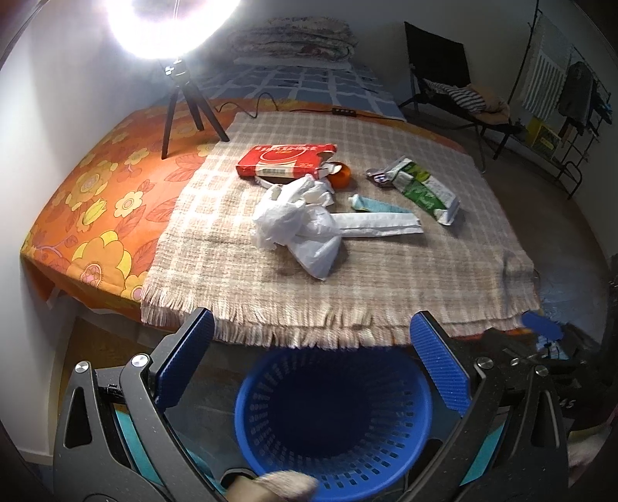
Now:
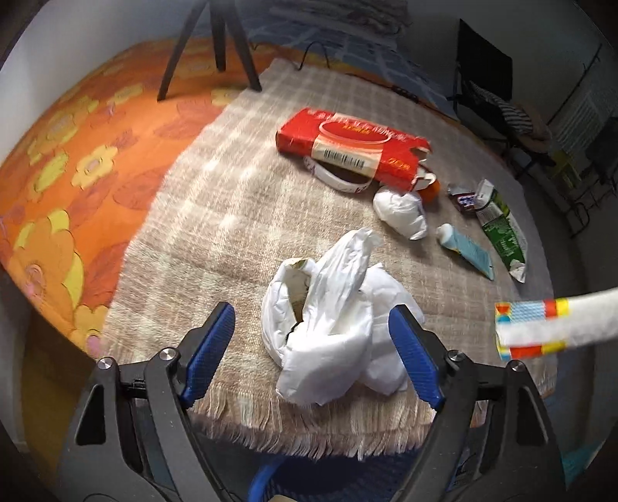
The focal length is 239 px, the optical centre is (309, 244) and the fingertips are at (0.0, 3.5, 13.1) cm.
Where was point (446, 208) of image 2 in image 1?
[364, 186]
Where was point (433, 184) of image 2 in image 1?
[342, 171]
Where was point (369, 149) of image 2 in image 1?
[289, 161]
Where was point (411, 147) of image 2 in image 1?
[318, 152]
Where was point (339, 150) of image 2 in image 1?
[270, 167]
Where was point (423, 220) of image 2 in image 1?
[328, 194]
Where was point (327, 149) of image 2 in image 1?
[263, 168]
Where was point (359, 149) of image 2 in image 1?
[282, 163]
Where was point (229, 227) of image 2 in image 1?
[213, 219]
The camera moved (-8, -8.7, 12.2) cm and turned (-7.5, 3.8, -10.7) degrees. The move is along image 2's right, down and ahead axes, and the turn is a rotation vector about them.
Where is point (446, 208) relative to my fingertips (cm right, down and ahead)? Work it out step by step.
In image 1: (364, 186)
Lens distortion: too large to triangulate
Depth ≈ 25.8 cm
Right of the camera ≈ 16.9 cm
Down from the camera ≈ -4.4 cm
From the fingertips = (right, down, depth) − fingertips = (16.9, -4.4, 25.8) − (0.0, 3.5, 13.1) = (16.9, -7.9, 12.7) cm
Between the fingers? no
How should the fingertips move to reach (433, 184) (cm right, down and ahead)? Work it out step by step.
In image 1: (342, 171)
Lens distortion: too large to triangulate
Depth ≈ 23.2 cm
Right of the camera ≈ 13.7 cm
Down from the camera ≈ -6.6 cm
From the fingertips = (right, down, depth) − fingertips = (13.7, -6.6, 23.2) − (0.0, 3.5, 13.1) = (13.7, -10.1, 10.1) cm
Between the fingers? no
